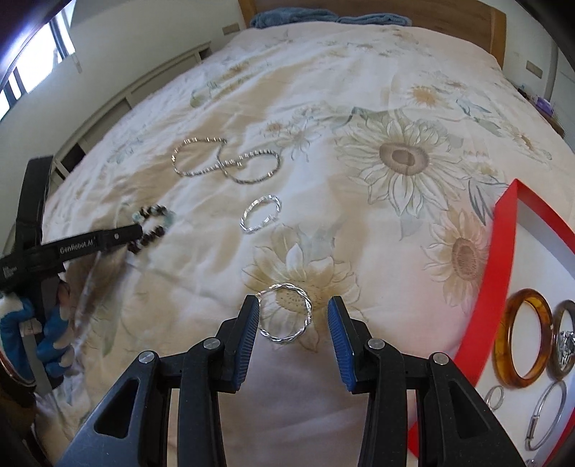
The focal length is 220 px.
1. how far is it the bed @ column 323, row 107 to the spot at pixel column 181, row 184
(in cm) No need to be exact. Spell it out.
twenty centimetres
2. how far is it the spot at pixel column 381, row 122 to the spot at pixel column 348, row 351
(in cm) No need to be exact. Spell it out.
twenty-four centimetres
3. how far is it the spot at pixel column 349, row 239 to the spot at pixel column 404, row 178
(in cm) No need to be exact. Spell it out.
eight centimetres
